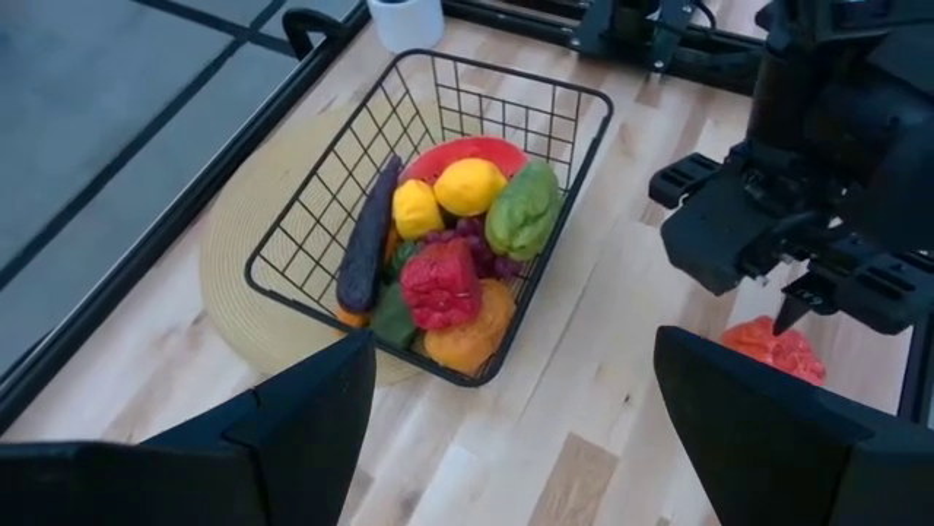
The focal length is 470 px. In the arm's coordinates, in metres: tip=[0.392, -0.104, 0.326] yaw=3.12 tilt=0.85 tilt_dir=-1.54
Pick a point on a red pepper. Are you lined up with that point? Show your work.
Red pepper: at (440, 279)
Spot straight below the gripper: (512, 476)
Offset right in the image: about -0.051 m
Offset up in the image: about 0.133 m
Image right, in the arm's axes = (cos(yaw), sin(yaw)) = (cos(3.12), sin(3.12)) = (-1.000, 0.022)
Image up, in the arm's axes = (-sin(yaw), cos(yaw)) = (-0.022, -1.000)
Move = offset right * image right + offset up * image up = -0.051 * (-1.000, 0.022) + 0.133 * (-0.022, -1.000) = (0.048, -0.134) m
New position = tip + move = (0.392, -0.104) + (0.048, -0.134) = (0.440, -0.238) m
Distance to move = sqrt(0.048^2 + (-0.134)^2) = 0.142 m
Lined up (within 0.02 m)? 0.142 >= 0.02, so no
